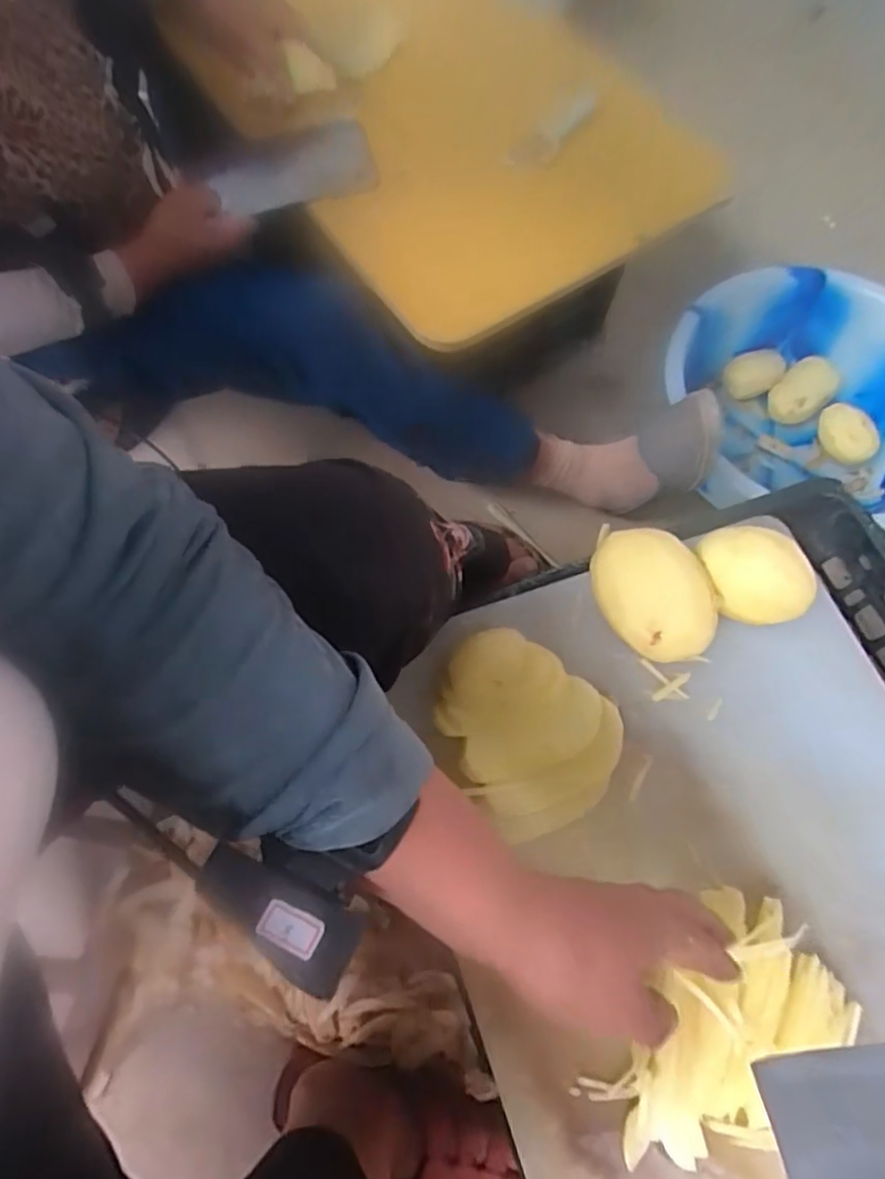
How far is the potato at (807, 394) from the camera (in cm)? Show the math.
Edge pixels: (831, 362), (774, 421)
Real size ≈ 11.2 cm
Apparent size = sqrt((831 - 774)^2 + (421 - 362)^2) = 82 px
Focal length ≈ 620 px
Distance from the camera = focal length * real size / apparent size = 620 * 11.2 / 82 = 84.7 cm
